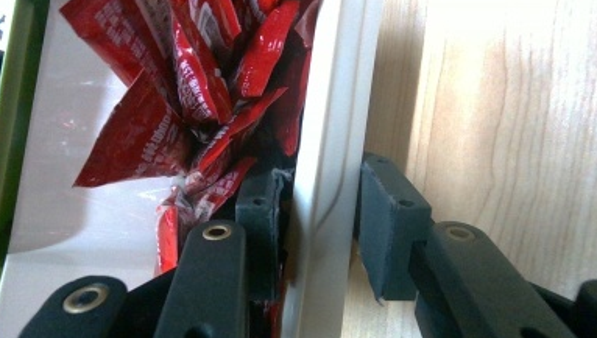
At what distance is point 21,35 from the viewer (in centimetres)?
14.9

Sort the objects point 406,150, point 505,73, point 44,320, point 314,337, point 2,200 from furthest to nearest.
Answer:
point 2,200
point 406,150
point 505,73
point 314,337
point 44,320

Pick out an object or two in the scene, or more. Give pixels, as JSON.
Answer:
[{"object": "red wrappers", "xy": [190, 100]}, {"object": "white tray", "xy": [331, 139]}]

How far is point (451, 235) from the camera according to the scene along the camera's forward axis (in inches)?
2.77

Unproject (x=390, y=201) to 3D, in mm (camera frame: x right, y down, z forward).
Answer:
(20, 7, 74)

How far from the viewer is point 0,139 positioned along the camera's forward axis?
5.77 inches

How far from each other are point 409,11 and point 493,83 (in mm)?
50

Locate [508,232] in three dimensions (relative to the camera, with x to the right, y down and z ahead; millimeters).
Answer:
(60, 18, 97)

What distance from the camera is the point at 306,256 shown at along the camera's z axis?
0.08 metres

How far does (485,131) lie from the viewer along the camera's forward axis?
0.347 ft

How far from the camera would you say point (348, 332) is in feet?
0.46

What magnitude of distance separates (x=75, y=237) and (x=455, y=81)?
0.19 meters

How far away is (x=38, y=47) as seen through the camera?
157 mm

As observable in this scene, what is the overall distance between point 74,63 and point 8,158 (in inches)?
2.25

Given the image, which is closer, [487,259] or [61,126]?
[487,259]

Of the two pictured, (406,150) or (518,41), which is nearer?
(518,41)

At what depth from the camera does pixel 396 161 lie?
0.13 meters
